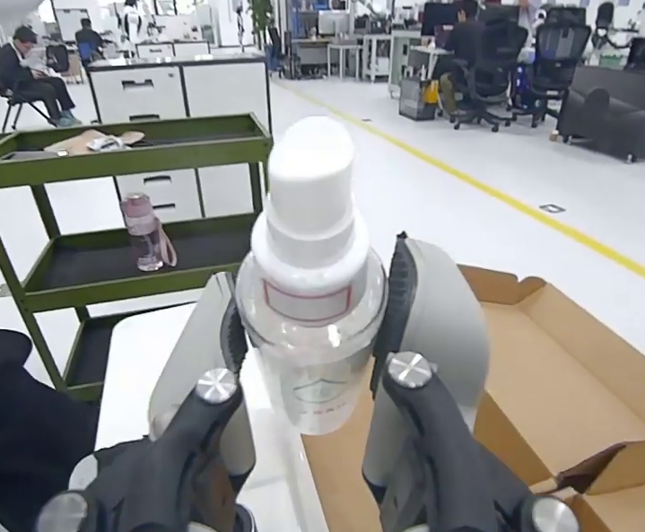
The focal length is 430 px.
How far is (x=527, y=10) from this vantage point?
174.53 inches

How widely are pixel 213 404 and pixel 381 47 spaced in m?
6.799

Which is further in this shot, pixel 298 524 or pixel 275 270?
pixel 298 524

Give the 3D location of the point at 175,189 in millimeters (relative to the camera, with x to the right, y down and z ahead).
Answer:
(-709, -363, 2051)

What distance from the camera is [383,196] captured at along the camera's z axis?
279.1 centimetres

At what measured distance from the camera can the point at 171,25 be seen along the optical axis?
219.72 inches

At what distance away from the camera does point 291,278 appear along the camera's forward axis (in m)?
0.091

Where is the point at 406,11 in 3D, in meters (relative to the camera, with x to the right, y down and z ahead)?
(1.139, -3.514, 5.856)

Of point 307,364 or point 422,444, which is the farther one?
point 307,364

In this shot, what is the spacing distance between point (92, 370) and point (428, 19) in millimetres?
4921

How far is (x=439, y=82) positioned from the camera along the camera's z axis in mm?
4388

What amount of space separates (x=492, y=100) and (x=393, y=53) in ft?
5.729

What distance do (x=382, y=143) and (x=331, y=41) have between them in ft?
10.555

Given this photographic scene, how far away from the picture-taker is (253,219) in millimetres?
1437

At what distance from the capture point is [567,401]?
46.5 centimetres

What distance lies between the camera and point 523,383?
0.473 m

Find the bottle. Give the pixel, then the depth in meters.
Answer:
(307, 267), 0.091 meters

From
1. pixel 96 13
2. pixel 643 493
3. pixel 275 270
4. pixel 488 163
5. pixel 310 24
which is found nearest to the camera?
pixel 275 270
